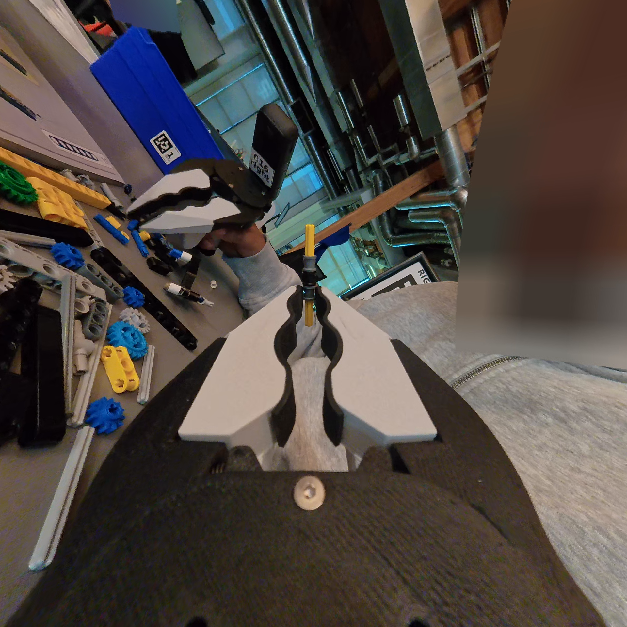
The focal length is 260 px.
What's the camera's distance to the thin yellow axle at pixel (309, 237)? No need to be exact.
Approximately 5 in.
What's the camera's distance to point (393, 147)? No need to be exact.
Approximately 137 in.
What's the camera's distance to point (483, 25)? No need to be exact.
Approximately 92 in.
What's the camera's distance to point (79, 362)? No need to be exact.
Approximately 4 in.
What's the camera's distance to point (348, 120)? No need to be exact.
Approximately 154 in.
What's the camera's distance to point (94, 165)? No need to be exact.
Approximately 8 in.
